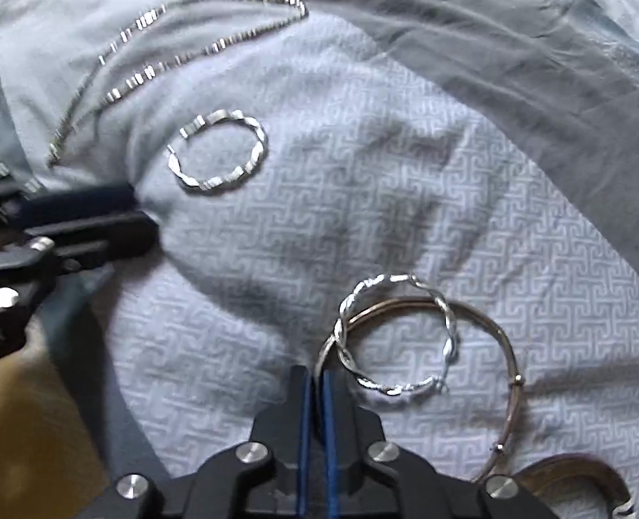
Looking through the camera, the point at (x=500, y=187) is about 13.5 cm away.
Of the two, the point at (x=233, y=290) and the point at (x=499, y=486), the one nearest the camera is the point at (x=499, y=486).
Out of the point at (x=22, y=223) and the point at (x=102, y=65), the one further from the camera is the point at (x=102, y=65).
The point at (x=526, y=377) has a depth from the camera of 10.8 cm.
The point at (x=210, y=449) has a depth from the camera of 9.9 cm.
